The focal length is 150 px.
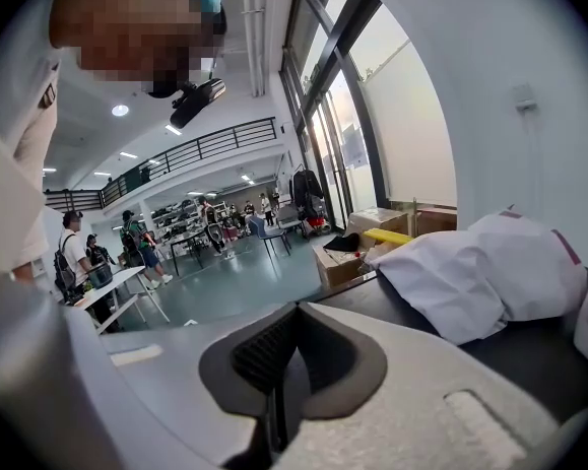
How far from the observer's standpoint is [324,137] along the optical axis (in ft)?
7.15

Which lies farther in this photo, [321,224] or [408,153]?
[321,224]

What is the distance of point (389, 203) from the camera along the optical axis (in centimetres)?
139.2

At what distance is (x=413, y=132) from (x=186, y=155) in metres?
5.83

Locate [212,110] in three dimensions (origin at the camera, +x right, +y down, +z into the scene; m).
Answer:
(-2.743, -4.143, 3.884)

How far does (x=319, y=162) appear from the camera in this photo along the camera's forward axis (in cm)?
271.4

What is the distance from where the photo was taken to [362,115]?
1.23 m

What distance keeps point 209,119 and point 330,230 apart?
5243 mm

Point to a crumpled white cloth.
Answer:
(480, 269)

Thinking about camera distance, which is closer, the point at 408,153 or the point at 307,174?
the point at 408,153

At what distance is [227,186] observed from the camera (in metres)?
5.13

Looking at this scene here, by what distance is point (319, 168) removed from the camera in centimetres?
275.1

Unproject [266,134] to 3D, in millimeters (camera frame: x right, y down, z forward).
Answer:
(-882, -3188, 4294)

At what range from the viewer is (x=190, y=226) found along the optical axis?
424.8cm

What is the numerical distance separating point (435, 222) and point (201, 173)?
5.49 m

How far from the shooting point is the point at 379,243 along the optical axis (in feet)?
3.16

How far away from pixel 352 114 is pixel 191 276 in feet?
12.15

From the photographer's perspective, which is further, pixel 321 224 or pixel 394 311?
pixel 321 224
